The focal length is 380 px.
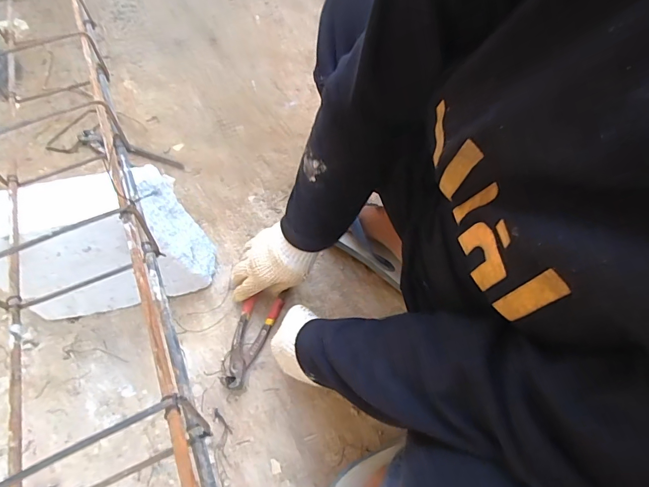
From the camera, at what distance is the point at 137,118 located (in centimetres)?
85.0

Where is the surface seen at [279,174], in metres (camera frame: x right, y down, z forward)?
(-0.089, -0.135, 0.751)

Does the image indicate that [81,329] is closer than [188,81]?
Yes

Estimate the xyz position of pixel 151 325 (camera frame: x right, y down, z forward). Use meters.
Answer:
(-0.129, 0.061, 0.286)

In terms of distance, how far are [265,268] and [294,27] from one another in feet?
2.78

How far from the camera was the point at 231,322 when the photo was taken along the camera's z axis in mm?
565

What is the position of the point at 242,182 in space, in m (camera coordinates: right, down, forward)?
(-0.159, -0.119, 0.741)

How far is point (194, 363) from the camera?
0.53 metres

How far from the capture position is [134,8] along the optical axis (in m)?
1.18

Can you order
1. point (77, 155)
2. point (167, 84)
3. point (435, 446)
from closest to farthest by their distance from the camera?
1. point (435, 446)
2. point (77, 155)
3. point (167, 84)

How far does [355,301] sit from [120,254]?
0.33m

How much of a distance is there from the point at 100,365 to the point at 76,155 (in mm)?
480

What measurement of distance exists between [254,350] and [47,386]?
271mm

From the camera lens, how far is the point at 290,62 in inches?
38.96

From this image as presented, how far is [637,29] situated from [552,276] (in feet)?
0.33

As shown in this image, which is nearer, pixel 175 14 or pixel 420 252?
pixel 420 252

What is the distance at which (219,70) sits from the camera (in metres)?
0.97

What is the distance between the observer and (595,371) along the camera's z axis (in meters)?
0.16

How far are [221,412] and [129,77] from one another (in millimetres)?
853

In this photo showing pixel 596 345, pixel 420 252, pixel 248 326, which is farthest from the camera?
pixel 248 326

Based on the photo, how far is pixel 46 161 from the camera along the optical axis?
786 mm

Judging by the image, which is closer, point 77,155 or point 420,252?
point 420,252

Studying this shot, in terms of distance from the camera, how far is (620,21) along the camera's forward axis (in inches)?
5.54
